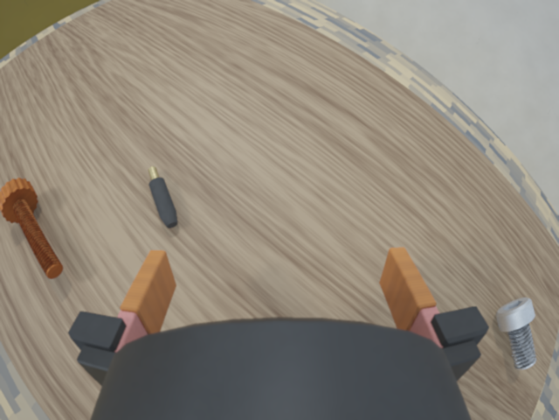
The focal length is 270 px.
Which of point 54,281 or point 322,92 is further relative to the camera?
point 322,92

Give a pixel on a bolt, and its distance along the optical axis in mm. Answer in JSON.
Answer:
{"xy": [19, 205], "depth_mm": 112}

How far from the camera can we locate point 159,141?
0.167 meters

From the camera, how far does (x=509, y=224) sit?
191mm

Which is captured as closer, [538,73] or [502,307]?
[502,307]

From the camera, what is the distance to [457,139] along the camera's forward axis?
222mm

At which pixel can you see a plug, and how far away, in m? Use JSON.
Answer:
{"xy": [162, 199], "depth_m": 0.140}

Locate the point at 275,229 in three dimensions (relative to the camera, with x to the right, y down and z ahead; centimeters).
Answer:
(-0.2, 1.1, 15.4)

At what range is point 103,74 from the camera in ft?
0.616

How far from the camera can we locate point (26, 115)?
0.159 m

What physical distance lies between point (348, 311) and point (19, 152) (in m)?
0.268

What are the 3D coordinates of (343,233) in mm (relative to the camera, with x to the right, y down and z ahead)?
(39, 14, 160)

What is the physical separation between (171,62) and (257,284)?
0.653 feet

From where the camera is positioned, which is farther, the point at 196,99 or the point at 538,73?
the point at 538,73

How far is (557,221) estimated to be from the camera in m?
0.215

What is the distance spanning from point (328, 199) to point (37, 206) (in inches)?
7.76

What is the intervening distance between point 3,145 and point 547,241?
21.58 inches

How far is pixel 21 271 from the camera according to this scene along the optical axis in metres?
0.114

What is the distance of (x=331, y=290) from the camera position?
0.145 m
